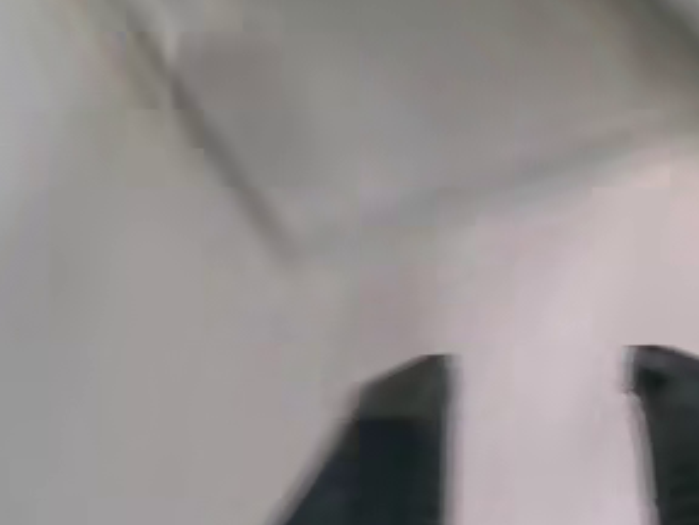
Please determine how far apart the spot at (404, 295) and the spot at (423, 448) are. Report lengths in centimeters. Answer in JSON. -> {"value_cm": 13.4}
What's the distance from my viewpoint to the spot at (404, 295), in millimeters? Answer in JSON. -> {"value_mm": 210}
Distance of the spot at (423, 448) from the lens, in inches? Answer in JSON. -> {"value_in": 3.0}
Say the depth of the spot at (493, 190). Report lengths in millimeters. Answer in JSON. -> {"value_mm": 244}
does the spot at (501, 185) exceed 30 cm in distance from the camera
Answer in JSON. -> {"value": false}
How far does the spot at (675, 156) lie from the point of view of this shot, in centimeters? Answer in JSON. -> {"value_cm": 26.9}
